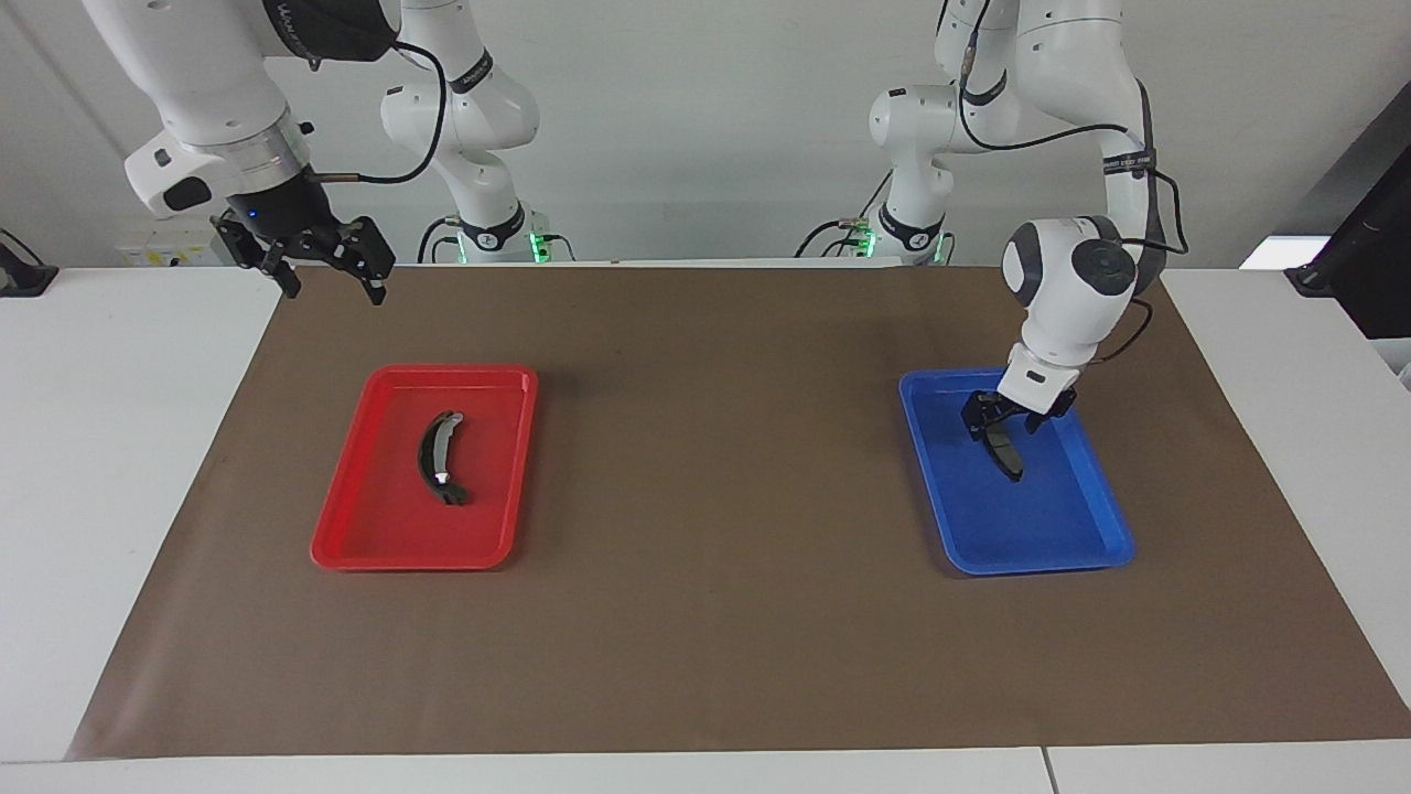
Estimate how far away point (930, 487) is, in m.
0.978
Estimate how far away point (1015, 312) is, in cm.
119.3
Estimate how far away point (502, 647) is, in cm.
84.9
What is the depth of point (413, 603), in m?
0.878
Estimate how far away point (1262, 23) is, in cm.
155.0
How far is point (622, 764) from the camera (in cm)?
77.5
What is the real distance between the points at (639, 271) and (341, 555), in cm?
66.4
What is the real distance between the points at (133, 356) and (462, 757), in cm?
87.1
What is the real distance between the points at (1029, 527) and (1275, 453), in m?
0.448
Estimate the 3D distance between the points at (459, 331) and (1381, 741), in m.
1.375
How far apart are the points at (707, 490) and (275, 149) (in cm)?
65.2
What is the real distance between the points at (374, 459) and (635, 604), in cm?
44.8
